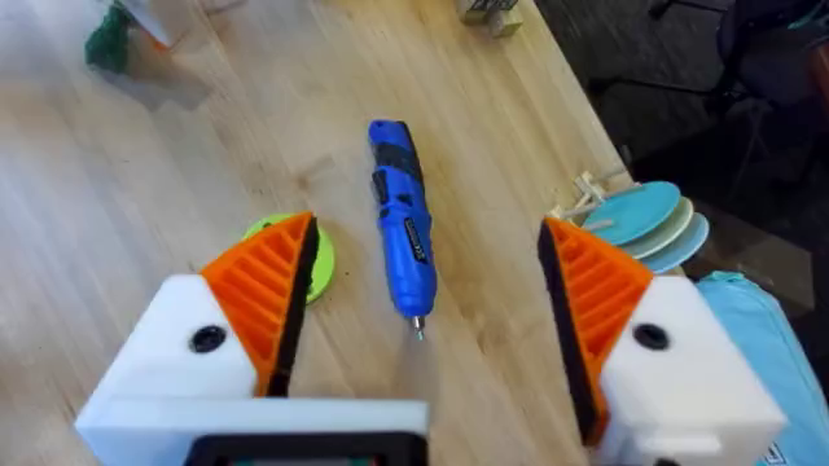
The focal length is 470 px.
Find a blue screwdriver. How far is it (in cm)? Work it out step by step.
Pixel: (398, 212)
Edges: (391, 120), (417, 318)
Size in pixels = √((417 − 391)² + (318 − 120)²) = 200 px
Physical size ≈ 20.5 cm
Distance = focal length × physical size ÷ size in pixels = 470 × 20.5 ÷ 200 = 48.2 cm
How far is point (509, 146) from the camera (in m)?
0.583
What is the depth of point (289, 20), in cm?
51.7
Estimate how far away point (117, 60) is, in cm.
43.3
